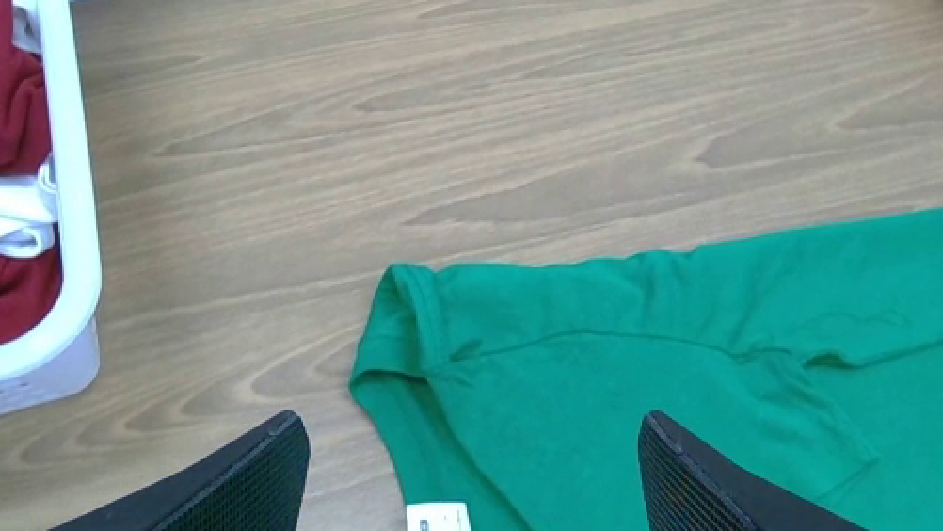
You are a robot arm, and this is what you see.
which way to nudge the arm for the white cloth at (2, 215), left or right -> left
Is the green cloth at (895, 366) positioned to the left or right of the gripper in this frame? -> right
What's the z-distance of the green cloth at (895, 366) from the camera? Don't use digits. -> forty-one centimetres
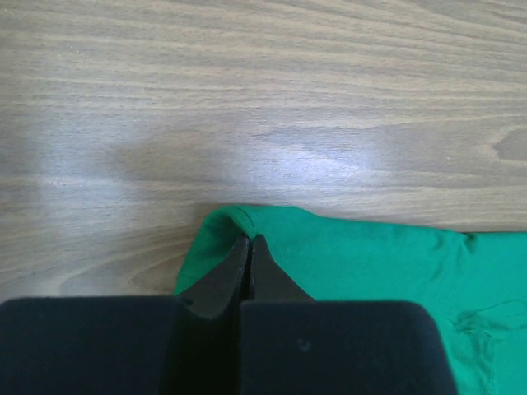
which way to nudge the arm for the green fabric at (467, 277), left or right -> right
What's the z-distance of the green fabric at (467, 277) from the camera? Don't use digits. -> twenty-four centimetres
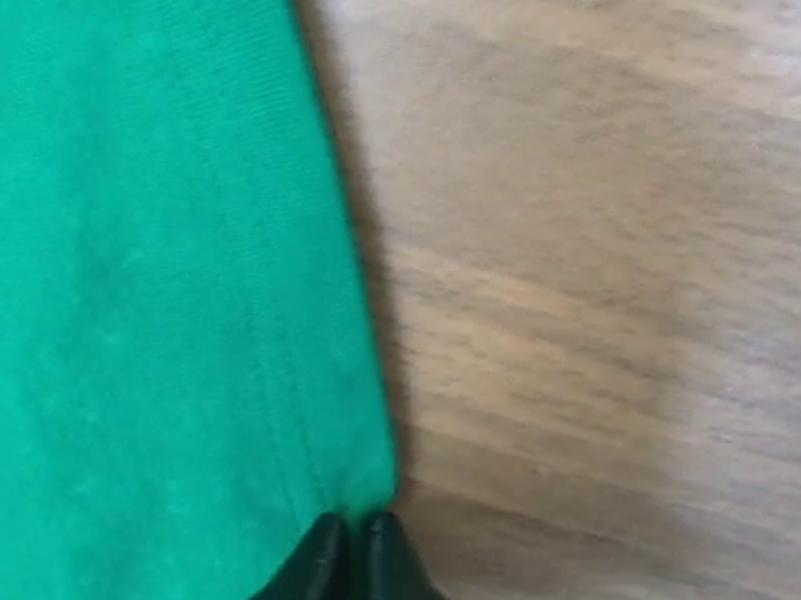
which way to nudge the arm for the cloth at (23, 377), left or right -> left
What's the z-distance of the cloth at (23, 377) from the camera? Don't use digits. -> fifteen centimetres
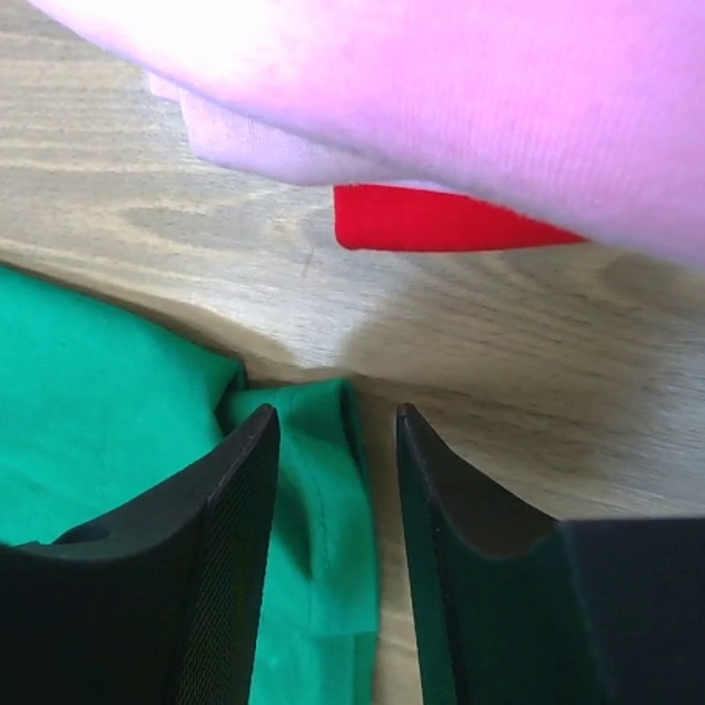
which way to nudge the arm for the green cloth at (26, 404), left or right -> left
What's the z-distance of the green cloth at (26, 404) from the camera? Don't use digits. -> twenty-one centimetres
